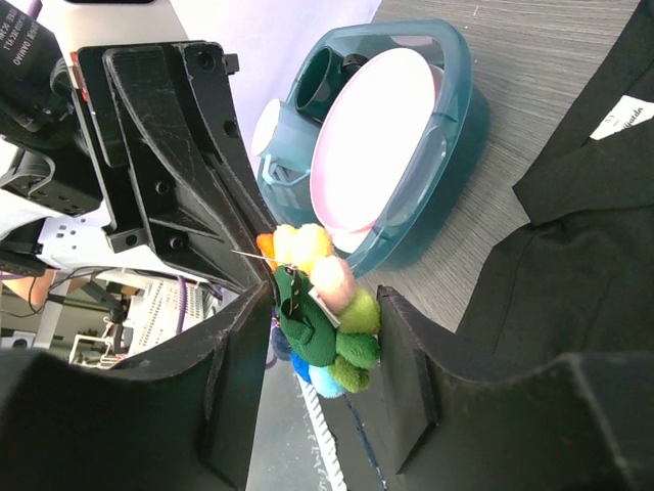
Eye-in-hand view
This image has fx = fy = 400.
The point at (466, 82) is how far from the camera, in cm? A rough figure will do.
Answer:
30 centimeters
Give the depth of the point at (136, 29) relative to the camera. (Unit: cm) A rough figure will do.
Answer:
18 centimeters
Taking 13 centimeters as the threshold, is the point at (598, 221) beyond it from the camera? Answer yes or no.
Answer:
yes
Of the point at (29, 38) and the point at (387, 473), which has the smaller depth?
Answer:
the point at (29, 38)
